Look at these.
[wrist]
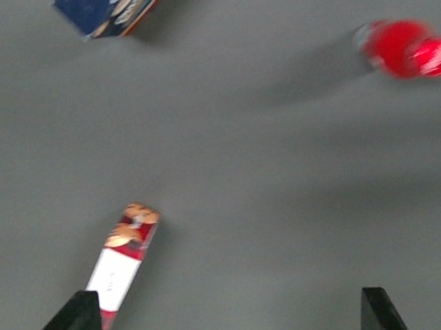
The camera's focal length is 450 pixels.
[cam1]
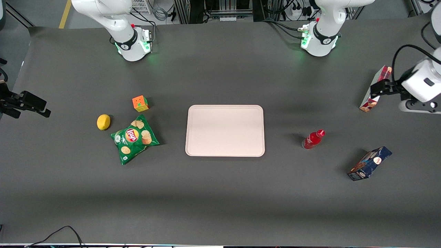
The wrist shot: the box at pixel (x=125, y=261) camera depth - 512 millimeters
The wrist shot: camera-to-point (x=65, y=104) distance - 522 millimeters
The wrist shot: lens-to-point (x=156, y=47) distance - 496 millimeters
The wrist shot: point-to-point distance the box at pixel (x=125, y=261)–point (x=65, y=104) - 189 millimeters
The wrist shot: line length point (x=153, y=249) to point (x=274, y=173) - 188 millimeters
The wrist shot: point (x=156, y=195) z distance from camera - 556 millimeters
